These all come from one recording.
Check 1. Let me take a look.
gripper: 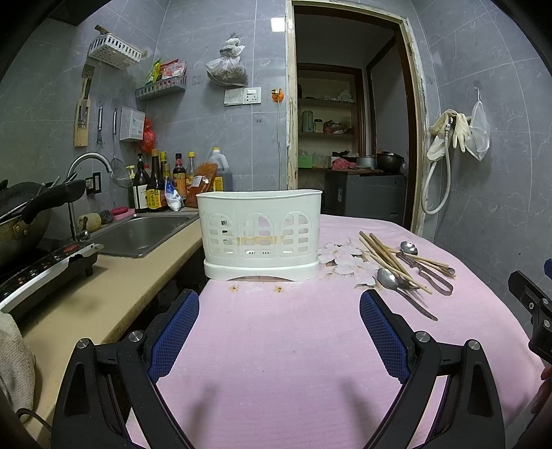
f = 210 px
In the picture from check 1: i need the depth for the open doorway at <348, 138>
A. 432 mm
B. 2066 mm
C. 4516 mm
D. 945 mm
B. 2066 mm
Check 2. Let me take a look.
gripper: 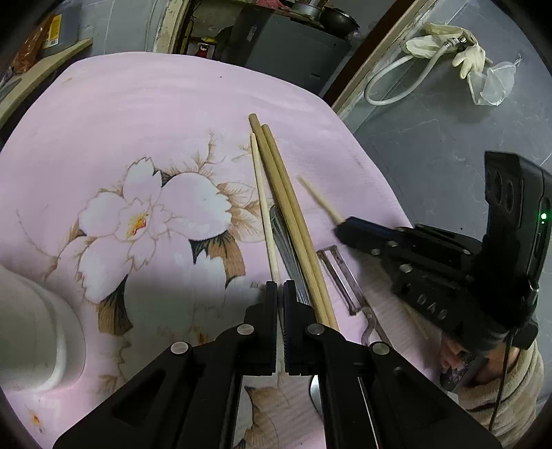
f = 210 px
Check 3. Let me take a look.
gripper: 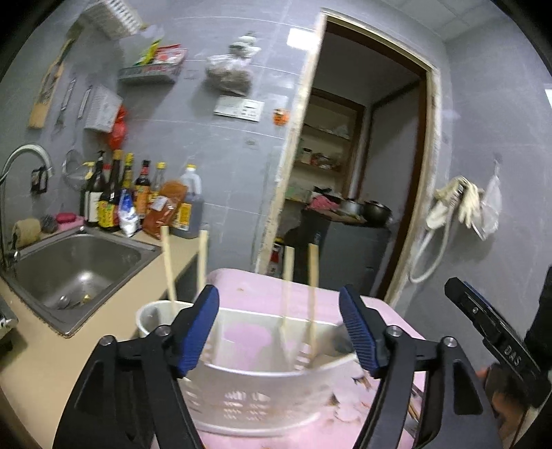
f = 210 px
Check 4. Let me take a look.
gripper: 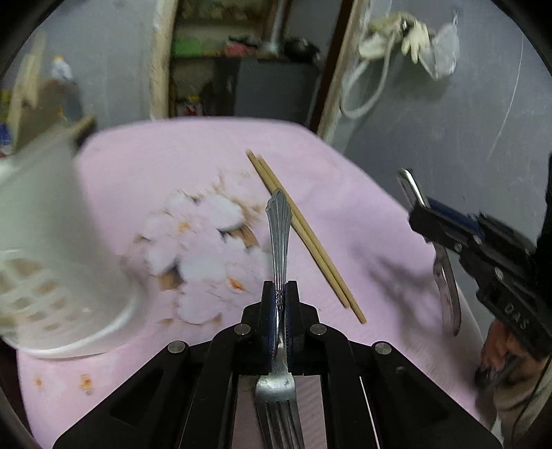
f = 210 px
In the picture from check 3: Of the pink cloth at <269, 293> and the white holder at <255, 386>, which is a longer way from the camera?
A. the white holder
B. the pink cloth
B. the pink cloth
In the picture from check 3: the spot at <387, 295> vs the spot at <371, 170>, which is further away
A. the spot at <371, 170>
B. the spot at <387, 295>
A. the spot at <371, 170>
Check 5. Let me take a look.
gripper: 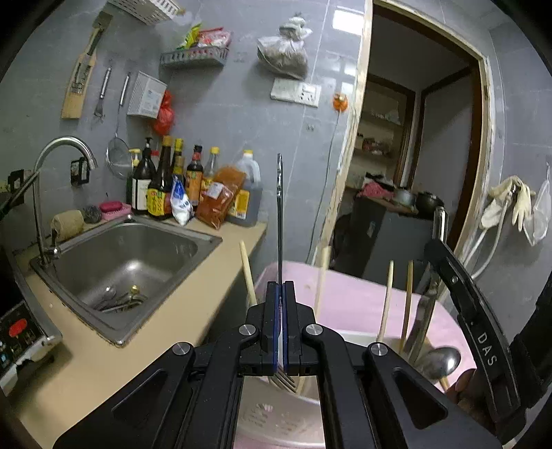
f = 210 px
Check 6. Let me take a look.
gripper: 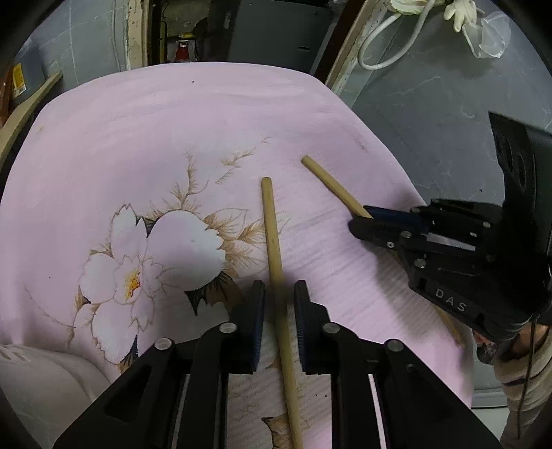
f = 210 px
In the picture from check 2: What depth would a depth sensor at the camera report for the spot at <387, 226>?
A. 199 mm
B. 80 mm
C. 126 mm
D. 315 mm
A. 199 mm
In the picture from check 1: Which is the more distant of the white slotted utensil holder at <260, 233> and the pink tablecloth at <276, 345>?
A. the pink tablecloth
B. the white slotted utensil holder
B. the white slotted utensil holder
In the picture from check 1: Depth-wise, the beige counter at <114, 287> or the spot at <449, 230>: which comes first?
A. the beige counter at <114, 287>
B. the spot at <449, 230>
A. the beige counter at <114, 287>
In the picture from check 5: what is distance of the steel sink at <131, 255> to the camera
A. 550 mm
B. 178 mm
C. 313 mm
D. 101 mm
A. 550 mm
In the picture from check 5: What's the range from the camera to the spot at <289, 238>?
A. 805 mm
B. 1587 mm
A. 805 mm
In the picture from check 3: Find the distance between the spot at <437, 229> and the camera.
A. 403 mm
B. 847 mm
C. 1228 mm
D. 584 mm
B. 847 mm
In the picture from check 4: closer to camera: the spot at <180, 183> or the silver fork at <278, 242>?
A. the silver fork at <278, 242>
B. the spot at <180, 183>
A. the silver fork at <278, 242>
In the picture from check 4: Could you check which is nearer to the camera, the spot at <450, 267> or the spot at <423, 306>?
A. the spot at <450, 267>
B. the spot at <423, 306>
A. the spot at <450, 267>
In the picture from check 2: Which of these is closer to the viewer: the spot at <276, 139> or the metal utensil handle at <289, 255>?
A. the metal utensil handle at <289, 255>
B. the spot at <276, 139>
A. the metal utensil handle at <289, 255>
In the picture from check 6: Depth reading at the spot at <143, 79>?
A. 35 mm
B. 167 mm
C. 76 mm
B. 167 mm
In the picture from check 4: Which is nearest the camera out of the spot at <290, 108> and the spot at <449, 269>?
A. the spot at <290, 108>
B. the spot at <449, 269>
B. the spot at <449, 269>
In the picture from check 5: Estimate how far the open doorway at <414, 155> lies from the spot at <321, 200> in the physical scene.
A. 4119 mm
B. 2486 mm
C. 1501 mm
C. 1501 mm
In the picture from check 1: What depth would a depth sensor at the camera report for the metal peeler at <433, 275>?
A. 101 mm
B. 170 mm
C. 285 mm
C. 285 mm
